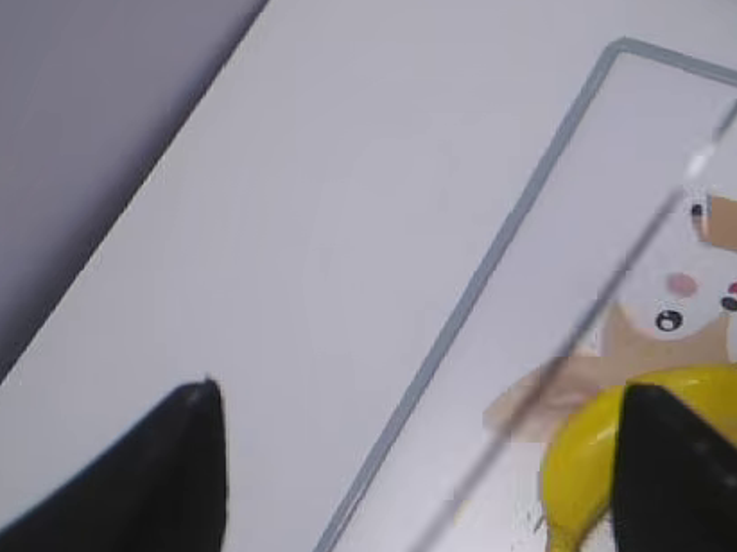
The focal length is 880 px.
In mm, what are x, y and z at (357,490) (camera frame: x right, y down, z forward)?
(-5, 98, 415)

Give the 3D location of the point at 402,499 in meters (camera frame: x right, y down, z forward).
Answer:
(0.016, 0.101, 0.407)

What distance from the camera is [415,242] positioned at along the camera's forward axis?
0.444 meters

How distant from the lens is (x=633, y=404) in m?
0.111

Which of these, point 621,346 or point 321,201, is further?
point 321,201

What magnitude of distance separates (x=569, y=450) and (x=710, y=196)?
0.134 meters

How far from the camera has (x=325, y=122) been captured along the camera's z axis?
486 mm

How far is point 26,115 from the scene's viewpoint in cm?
47.1

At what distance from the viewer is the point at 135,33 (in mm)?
494

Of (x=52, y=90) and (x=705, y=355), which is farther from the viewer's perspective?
(x=52, y=90)

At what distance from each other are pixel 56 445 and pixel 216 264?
0.129m

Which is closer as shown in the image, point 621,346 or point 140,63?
point 621,346

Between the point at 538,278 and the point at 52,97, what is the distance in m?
0.276

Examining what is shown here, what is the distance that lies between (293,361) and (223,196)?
0.360 feet

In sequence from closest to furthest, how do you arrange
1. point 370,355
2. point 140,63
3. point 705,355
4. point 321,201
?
point 705,355 < point 370,355 < point 321,201 < point 140,63

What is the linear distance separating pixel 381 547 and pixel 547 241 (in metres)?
0.159

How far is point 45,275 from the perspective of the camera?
1.751ft

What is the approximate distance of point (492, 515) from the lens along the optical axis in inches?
15.29

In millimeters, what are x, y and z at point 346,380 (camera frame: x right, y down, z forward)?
(-10, 51, 437)

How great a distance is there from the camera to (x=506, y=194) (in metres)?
0.431

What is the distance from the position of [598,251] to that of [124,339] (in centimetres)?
26.2

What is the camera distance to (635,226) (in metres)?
0.399

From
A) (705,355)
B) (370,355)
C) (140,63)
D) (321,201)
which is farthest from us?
(140,63)
